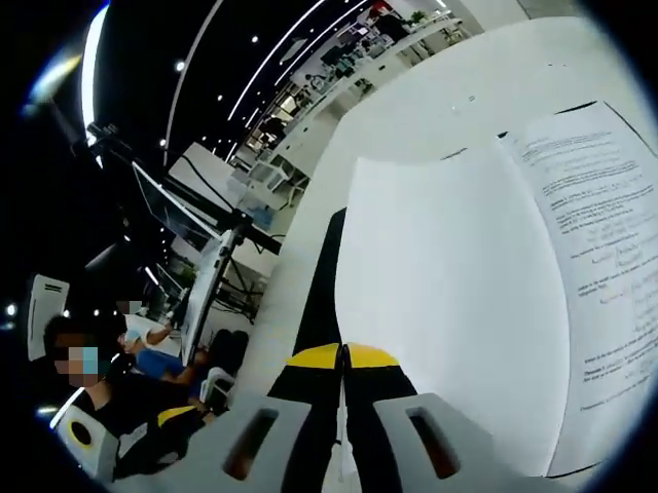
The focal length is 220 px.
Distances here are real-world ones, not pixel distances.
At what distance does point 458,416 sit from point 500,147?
0.23m

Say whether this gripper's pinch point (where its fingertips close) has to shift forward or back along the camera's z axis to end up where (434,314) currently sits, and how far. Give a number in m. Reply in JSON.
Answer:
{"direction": "forward", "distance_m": 0.025}

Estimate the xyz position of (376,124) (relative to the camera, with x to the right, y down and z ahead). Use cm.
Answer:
(9.7, -31.9, 47.3)

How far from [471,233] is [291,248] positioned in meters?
0.37

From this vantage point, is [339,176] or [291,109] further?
[291,109]

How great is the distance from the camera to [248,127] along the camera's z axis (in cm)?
453.8

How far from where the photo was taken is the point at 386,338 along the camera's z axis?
0.17 metres

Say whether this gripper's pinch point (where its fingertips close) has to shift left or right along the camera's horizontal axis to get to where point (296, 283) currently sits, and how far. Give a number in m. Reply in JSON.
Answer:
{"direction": "left", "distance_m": 0.073}

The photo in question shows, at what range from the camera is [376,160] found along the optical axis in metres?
0.36

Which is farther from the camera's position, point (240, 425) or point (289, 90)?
point (289, 90)

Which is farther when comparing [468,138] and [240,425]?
[468,138]

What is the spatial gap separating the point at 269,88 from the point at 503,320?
246.57 inches

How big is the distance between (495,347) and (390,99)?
67.1 cm

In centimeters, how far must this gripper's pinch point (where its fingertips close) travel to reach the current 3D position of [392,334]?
6.2

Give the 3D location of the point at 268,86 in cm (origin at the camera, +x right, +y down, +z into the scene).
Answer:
(-179.6, -428.4, 421.6)

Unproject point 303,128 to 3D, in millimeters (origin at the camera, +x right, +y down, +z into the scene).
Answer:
(-404, -1449, 2245)

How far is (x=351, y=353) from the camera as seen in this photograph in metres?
0.10

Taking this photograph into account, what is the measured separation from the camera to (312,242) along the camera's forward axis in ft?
1.28

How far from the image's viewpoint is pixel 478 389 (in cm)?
9.3

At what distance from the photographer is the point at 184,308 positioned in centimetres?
50.8

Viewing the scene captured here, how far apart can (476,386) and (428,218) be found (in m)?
0.16

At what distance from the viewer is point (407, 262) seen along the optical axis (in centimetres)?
19.7

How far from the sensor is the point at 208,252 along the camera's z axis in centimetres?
42.0

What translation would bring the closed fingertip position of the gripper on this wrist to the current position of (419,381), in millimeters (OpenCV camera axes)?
(55, 32, 3)

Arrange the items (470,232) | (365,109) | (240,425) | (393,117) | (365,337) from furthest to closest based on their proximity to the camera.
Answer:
(365,109)
(393,117)
(365,337)
(470,232)
(240,425)

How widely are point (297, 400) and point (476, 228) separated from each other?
6.88 inches

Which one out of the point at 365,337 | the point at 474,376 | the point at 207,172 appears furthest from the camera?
the point at 207,172
